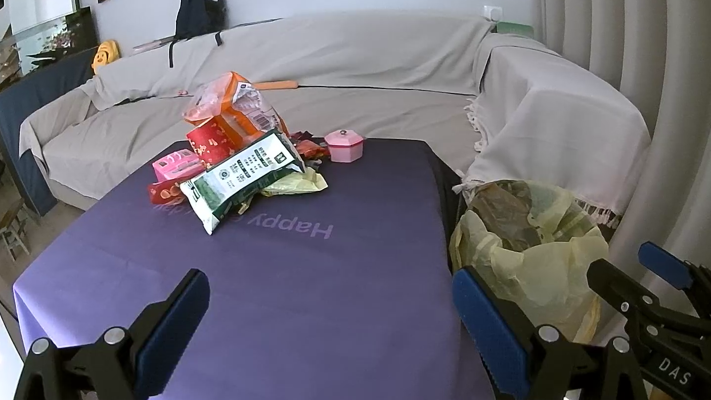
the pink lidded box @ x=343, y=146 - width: 62 mm
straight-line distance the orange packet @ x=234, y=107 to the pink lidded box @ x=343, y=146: 191 mm
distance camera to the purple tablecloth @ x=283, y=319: 254 mm
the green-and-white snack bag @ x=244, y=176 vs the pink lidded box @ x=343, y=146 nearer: the green-and-white snack bag
